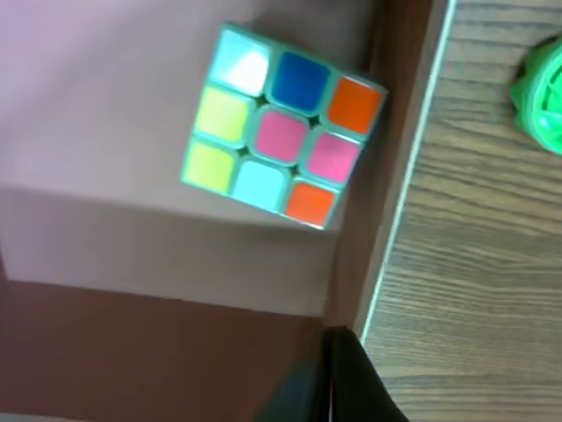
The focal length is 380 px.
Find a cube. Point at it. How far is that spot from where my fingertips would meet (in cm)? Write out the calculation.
Where the fingertips would meet: at (323, 349), depth ≈ 9.5 cm
Cube: at (285, 122), depth ≈ 12.7 cm
Forward = object depth - fingertip depth = 12.7 - 9.5 = 3.2 cm
Right of the fingertips ≈ -1.3 cm
Down from the fingertips ≈ -6.4 cm
Distance = sqrt(forward^2 + right^2 + down^2) = sqrt(3.2^2 + (-1.3)^2 + (-6.4)^2) = 7.3 cm
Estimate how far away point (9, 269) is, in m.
0.217
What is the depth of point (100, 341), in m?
0.197
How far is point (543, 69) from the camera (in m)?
0.154
